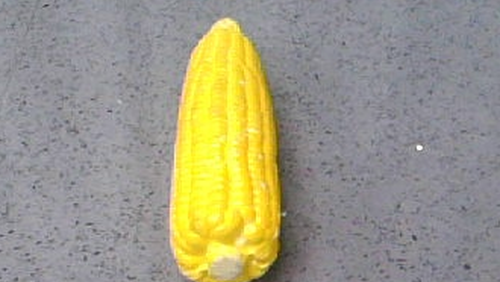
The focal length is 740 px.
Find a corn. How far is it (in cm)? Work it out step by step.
Position in the image: (225, 203)
Edge pixels: (176, 153), (276, 153)
Apparent size = 276 − 176 = 100 px
True size ≈ 4.4 cm
Distance = focal length × true size ÷ apparent size = 740 × 4.4 ÷ 100 = 32.6 cm
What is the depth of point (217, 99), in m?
0.341
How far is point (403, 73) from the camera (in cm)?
43.2
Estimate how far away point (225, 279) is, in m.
0.308
